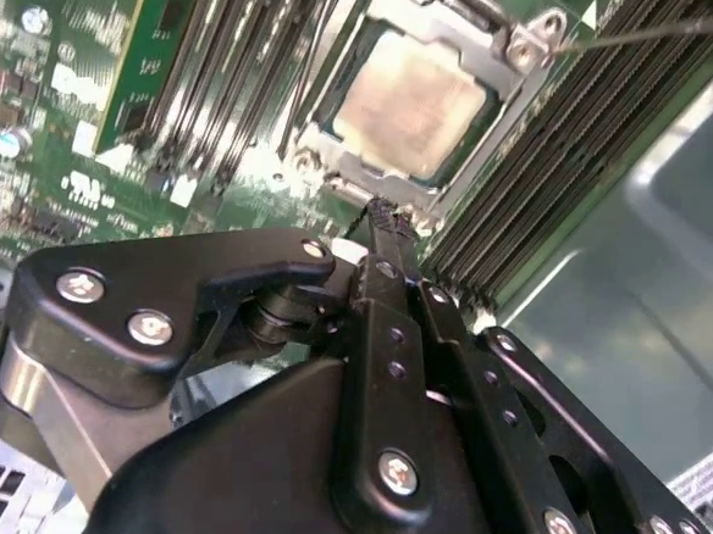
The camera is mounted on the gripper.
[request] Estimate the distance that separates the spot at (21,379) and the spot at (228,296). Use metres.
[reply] 0.036
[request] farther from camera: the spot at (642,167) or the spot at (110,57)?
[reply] spot at (642,167)
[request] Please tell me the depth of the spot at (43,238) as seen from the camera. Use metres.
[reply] 0.198
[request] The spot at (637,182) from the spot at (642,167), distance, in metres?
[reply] 0.006
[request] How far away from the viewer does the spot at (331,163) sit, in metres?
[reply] 0.179
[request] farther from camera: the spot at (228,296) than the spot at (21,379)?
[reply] Yes.
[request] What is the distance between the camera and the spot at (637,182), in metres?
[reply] 0.190
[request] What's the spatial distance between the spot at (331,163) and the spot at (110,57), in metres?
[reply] 0.083
